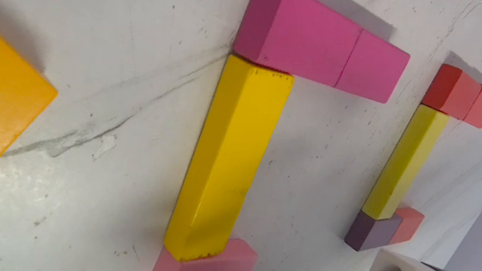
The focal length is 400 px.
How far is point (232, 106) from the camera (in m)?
0.158
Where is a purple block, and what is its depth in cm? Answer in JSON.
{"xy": [370, 235], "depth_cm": 31.6}
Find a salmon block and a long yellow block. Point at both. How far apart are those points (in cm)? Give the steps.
Salmon block: at (410, 221), depth ≈ 36.1 cm
Long yellow block: at (230, 160), depth ≈ 17.0 cm
Gap across the image ≈ 19.6 cm
Depth gap = 36.1 - 17.0 = 19.1 cm
Straight-line distance = √(gap across the image² + depth gap²) = √(19.6² + 19.1²) = 27.4 cm
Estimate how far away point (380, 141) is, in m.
0.280
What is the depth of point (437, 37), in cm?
25.6
